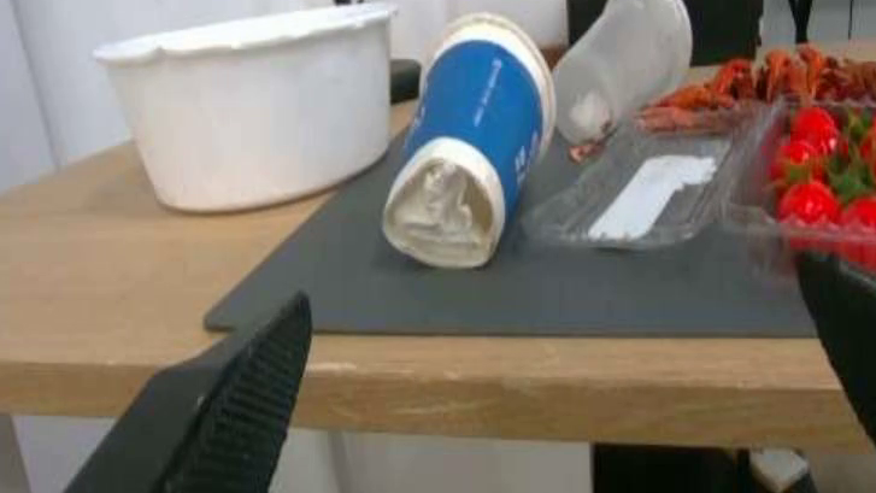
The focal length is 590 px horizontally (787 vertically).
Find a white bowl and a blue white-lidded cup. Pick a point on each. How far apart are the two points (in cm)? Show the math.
White bowl: pixel (250, 113), depth ≈ 40.0 cm
Blue white-lidded cup: pixel (483, 122), depth ≈ 31.3 cm
Gap across the image ≈ 16.4 cm
Depth gap = 40.0 − 31.3 = 8.7 cm
Straight-line distance = √(gap across the image² + depth gap²) = √(16.4² + 8.7²) = 18.6 cm
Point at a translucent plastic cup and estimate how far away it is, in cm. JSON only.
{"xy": [631, 56], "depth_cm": 50.1}
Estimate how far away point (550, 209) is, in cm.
35.0
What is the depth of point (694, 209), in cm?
32.3
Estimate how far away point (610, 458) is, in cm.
127.4
